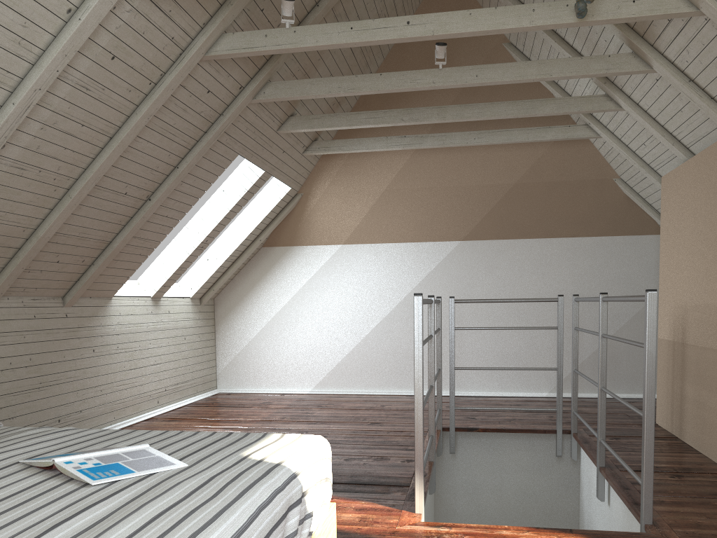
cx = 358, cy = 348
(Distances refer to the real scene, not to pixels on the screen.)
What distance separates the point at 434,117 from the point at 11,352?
268 cm

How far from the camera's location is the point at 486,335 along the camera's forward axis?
513cm

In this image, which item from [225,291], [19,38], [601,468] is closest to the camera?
[19,38]

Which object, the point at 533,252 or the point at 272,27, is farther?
the point at 533,252

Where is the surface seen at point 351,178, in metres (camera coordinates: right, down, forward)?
(-0.05, -1.35, 4.88)

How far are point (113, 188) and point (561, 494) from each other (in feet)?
10.8

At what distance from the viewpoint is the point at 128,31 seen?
2.31 m

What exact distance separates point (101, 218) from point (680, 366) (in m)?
3.24

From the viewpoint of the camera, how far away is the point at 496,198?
4.83 metres

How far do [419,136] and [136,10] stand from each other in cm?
241

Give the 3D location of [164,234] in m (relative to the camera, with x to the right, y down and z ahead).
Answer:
(-1.20, -0.71, 3.82)

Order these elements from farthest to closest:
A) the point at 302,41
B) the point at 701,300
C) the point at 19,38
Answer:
the point at 701,300 > the point at 302,41 > the point at 19,38

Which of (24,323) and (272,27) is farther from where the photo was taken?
(24,323)

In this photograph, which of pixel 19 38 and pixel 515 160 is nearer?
pixel 19 38

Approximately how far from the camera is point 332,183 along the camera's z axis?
4.93 m

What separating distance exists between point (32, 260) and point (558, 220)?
3733mm

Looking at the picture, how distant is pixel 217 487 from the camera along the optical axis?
1.13 m

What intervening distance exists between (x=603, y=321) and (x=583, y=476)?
114 cm

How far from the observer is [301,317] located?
5.41 meters

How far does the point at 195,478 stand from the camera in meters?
1.18

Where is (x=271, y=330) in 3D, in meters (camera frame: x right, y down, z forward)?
(-0.77, -0.16, 5.47)

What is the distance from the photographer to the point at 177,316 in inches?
191

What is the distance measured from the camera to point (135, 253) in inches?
147
